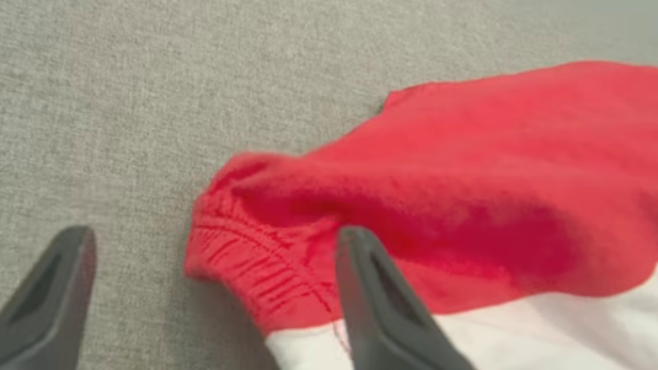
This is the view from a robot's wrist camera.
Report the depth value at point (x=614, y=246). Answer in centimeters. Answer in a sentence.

The camera is separated from point (x=614, y=246) by 16 cm.

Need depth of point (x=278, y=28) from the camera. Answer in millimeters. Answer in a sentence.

The z-distance from the camera to point (x=278, y=28) is 260 mm.

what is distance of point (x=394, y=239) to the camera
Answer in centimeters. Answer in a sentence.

From the lens, point (x=394, y=239) is about 16 cm away.

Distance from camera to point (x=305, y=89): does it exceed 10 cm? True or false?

True

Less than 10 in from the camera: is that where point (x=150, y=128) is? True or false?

True

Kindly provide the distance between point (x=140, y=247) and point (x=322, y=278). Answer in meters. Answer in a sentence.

The straight-line distance between point (x=140, y=247) and point (x=322, y=278) is 0.06 m.

